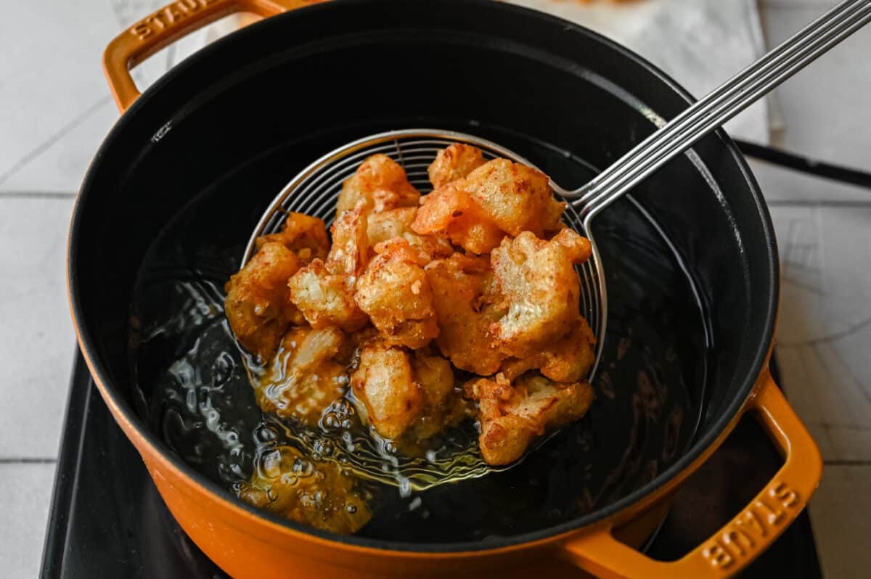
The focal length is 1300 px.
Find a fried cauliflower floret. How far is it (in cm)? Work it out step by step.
Position in the image: (306, 491)
Edge pixels: (254, 471), (371, 517)
Size in pixels = √((371 − 254)² + (517 − 471)²) = 126 px
Physical size ≈ 4.1 cm
Depth = focal length × physical size / size in pixels = 1300 × 4.1 / 126 = 42.3 cm
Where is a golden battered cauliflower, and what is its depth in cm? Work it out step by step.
Position in the image: (336, 275)
Edge pixels: (317, 327), (362, 200)
Size in pixels = √((362 − 317)² + (327 − 200)²) = 135 px
Physical size ≈ 4.5 cm
Depth = focal length × physical size / size in pixels = 1300 × 4.5 / 135 = 43.3 cm
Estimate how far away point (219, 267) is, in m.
0.488
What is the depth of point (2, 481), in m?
0.507
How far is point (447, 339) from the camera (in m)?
0.436
